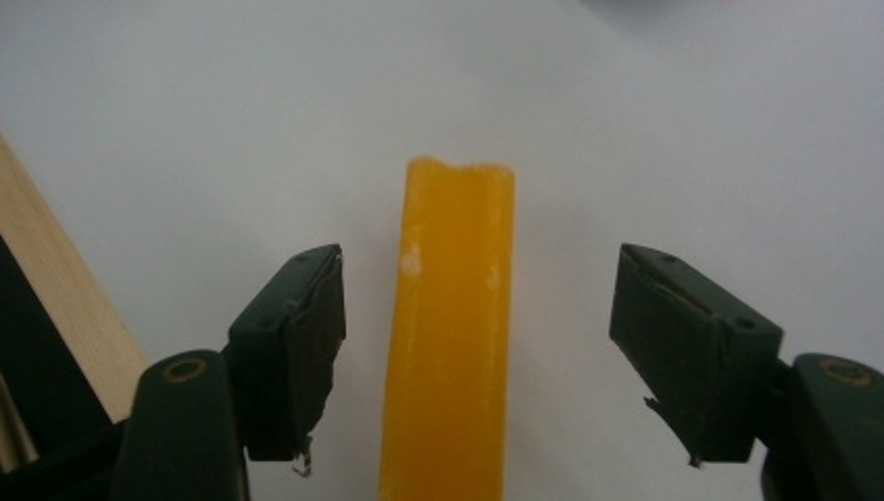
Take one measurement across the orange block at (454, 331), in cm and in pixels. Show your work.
Physical size ~ 2.8 cm
Edges: (392, 329), (507, 333)
Size in pixels = sqrt((507 - 392)**2 + (333 - 329)**2) = 115 px
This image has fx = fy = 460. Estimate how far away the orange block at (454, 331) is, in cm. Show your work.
Depth = focal length * physical size / size in pixels = 460 * 2.8 / 115 = 11.2 cm
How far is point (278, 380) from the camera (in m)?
0.068
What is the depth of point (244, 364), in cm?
6.7
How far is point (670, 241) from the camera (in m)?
0.180
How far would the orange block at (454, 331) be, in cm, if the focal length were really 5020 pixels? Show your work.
Depth = focal length * physical size / size in pixels = 5020 * 2.8 / 115 = 122.2 cm
